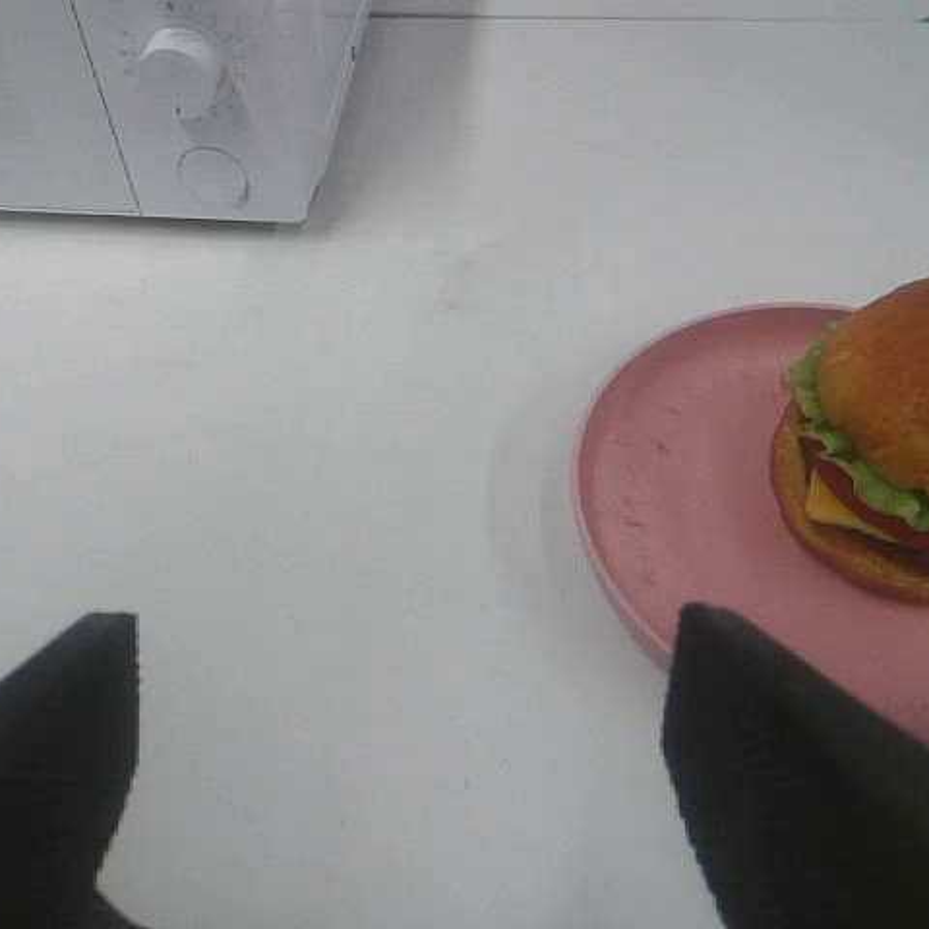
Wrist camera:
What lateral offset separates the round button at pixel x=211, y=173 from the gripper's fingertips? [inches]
left: 3.4 in

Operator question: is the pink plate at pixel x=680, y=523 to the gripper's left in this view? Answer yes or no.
no

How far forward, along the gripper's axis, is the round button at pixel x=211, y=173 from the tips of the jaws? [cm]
about 39.7 cm

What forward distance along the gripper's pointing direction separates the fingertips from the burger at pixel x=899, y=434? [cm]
about 20.6 cm

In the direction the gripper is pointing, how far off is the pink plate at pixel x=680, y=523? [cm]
about 25.9 cm

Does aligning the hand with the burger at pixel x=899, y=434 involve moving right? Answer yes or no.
yes

